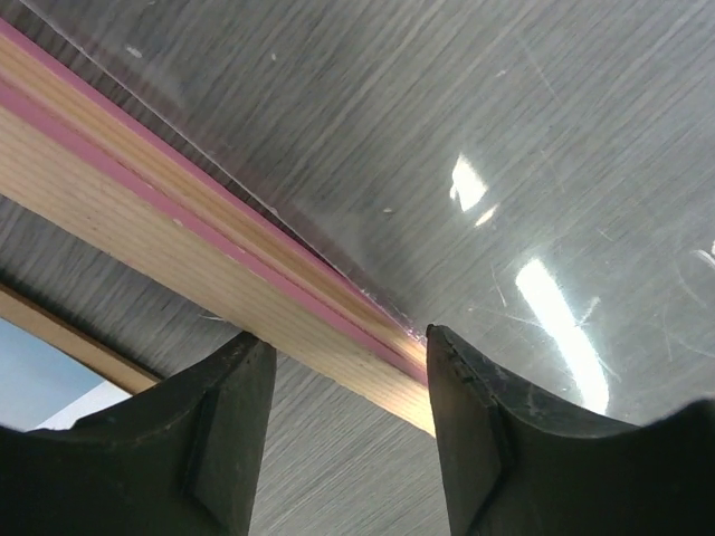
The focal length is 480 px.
The forward distance from the fingertips along the gripper's axis to the pane @ 546,162 is 1.1 inches.
Horizontally, the pane @ 546,162 is offset from the gripper to the right.
